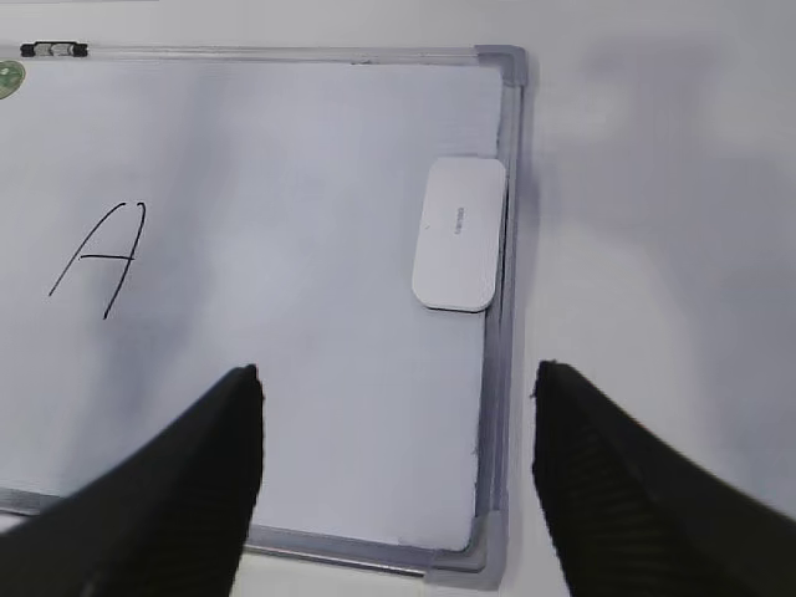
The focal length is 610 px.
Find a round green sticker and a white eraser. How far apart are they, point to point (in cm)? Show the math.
Round green sticker: at (13, 71), depth ~ 64.8 cm
White eraser: at (454, 274), depth ~ 45.1 cm
Difference in the image plane ~ 49.7 cm
Depth difference = 64.8 - 45.1 = 19.7 cm
Total distance = sqrt(difference in the image plane**2 + depth difference**2) = sqrt(49.7**2 + 19.7**2) = 53.5 cm
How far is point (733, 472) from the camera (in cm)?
40.3
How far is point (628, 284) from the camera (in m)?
0.466
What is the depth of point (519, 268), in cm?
48.4
